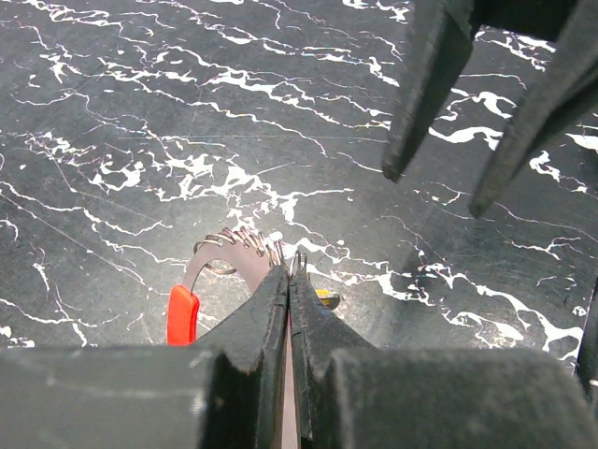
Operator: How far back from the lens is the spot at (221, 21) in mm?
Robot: The camera is 419 mm from the spot at (221, 21).
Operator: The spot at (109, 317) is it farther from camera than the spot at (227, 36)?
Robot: no
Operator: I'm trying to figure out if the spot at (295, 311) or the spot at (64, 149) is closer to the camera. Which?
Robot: The spot at (295, 311) is nearer the lens.
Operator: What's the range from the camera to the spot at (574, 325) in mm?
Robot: Depth: 224 mm.
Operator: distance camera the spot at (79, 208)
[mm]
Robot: It's about 302 mm away.
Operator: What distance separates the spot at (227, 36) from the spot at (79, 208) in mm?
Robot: Estimated: 222 mm.
